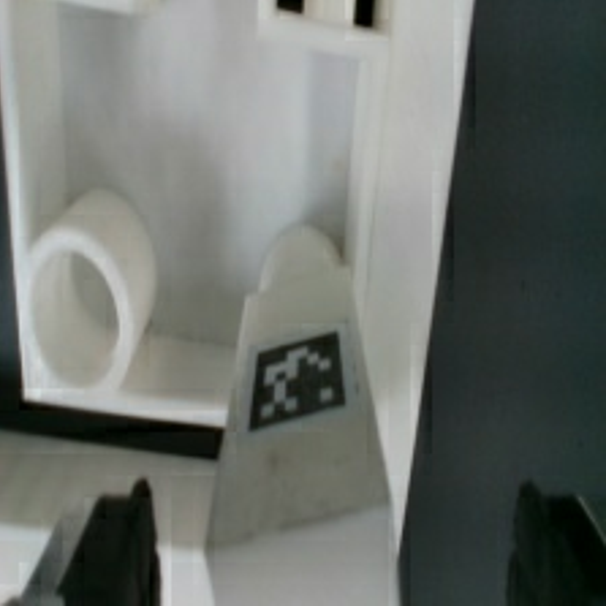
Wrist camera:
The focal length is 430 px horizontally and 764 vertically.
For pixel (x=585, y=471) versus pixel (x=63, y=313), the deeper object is pixel (x=585, y=471).
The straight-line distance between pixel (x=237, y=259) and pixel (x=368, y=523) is ten centimetres.
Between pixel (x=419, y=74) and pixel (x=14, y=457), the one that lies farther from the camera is pixel (x=14, y=457).
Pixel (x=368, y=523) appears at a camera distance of seven centimetres.
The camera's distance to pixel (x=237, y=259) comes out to fifteen centimetres.
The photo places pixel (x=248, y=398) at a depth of ten centimetres.
